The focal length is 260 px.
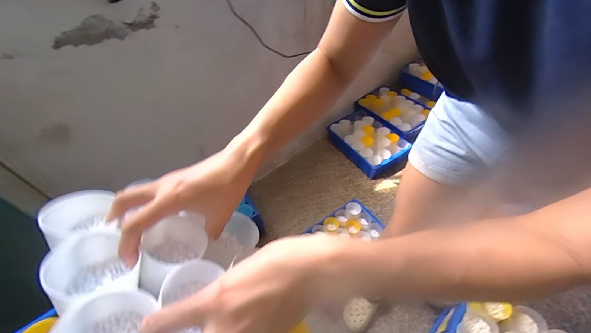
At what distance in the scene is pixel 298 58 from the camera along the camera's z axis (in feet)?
3.55

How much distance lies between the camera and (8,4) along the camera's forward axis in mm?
502

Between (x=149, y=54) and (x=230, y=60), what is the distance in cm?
28.4

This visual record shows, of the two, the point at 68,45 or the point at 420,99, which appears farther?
the point at 420,99

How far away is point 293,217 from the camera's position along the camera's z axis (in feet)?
3.96

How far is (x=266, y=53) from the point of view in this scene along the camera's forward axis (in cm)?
100.7

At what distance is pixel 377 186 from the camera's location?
1285 mm

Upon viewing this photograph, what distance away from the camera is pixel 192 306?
178mm

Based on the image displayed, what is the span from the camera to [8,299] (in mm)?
668

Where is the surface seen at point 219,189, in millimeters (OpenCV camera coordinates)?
(-76, 23, 255)

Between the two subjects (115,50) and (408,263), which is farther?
(115,50)

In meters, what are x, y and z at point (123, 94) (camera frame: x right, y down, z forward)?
(-0.554, -0.231, 0.824)

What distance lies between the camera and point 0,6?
50.1 centimetres

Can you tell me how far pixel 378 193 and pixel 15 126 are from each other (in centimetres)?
130.6

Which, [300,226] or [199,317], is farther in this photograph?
[300,226]

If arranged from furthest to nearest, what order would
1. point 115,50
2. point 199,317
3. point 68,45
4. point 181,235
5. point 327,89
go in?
point 115,50 > point 68,45 > point 327,89 > point 181,235 > point 199,317

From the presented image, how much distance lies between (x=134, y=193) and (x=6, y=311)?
805 mm

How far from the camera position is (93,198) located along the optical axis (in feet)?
0.90

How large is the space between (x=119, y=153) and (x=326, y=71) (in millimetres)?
918

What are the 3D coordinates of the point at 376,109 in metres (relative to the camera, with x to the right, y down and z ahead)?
(0.469, -0.330, 1.485)

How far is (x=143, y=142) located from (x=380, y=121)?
3.791ft

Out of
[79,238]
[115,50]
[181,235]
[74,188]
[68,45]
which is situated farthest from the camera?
[74,188]

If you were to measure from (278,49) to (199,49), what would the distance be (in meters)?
0.31
